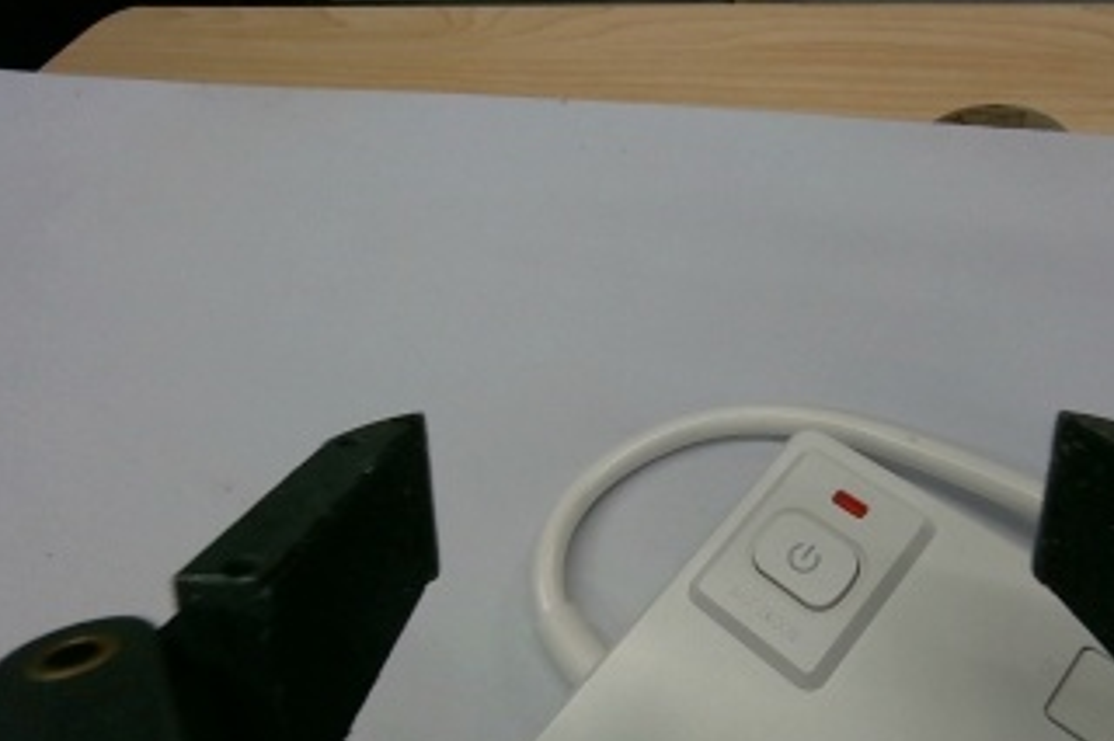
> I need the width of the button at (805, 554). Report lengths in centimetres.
1.8 centimetres
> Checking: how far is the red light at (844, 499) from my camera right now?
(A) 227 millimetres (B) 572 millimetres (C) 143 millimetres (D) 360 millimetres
(C)
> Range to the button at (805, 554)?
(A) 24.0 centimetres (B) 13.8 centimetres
(B)
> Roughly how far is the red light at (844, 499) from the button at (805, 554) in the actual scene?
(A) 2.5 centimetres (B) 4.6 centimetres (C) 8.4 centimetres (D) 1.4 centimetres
(D)
